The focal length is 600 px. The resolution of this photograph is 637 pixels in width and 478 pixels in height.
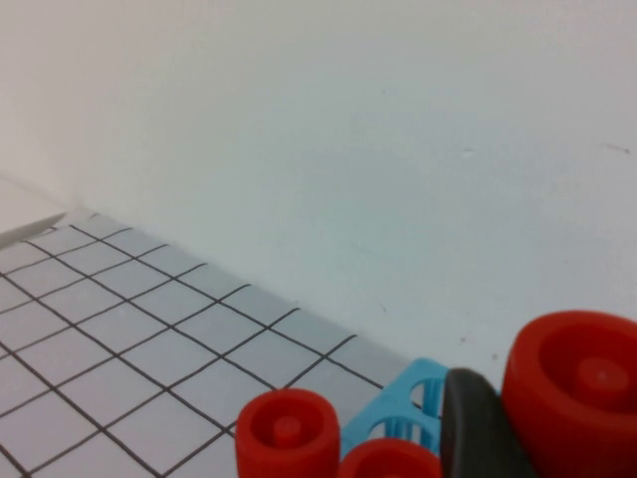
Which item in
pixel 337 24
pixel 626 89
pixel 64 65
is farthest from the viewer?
pixel 64 65

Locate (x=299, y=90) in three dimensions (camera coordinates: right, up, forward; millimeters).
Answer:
(-7, 86, 331)

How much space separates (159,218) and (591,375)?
398 mm

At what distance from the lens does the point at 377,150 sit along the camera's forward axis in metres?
0.312

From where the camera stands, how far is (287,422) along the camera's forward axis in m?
0.171

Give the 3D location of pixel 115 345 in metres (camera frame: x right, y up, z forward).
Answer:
(-0.116, -0.059, 0.361)

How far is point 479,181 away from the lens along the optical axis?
28.2cm

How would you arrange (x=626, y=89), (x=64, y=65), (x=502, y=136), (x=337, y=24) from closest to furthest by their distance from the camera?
1. (x=626, y=89)
2. (x=502, y=136)
3. (x=337, y=24)
4. (x=64, y=65)

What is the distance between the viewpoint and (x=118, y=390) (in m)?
0.325

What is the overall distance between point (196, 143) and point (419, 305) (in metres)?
0.184

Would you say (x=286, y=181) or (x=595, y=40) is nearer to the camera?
(x=595, y=40)

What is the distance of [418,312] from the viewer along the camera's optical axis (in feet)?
1.088

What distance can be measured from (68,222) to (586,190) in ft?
1.343

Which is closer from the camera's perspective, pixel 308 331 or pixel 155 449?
pixel 155 449

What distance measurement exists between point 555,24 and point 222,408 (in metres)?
0.235

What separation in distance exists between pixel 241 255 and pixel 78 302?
11.1 cm

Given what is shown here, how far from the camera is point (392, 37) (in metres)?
0.285

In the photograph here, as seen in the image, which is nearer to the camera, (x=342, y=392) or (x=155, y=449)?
(x=155, y=449)

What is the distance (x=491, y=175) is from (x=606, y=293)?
71 millimetres

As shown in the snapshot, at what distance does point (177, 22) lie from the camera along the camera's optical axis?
0.373 m

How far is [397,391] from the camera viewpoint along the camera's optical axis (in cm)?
26.4

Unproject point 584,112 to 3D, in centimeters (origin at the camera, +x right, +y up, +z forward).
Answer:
(10.9, 5.4, 24.3)

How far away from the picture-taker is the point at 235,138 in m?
0.377
